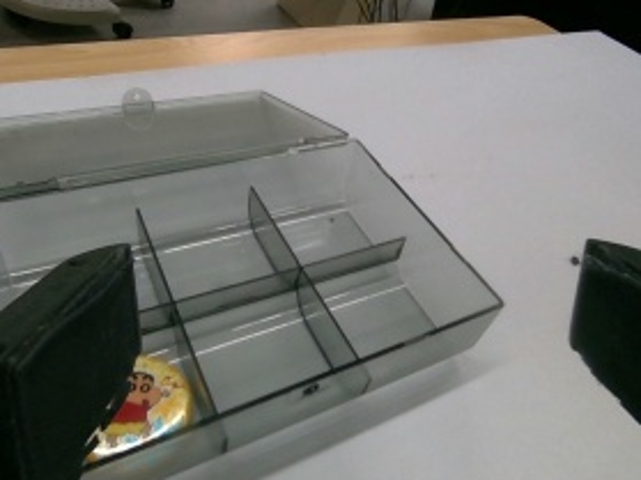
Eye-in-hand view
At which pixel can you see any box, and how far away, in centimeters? 368,304, 24.9 centimetres
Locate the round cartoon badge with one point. 143,400
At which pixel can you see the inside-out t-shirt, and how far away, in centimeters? The camera can't see the inside-out t-shirt from here.
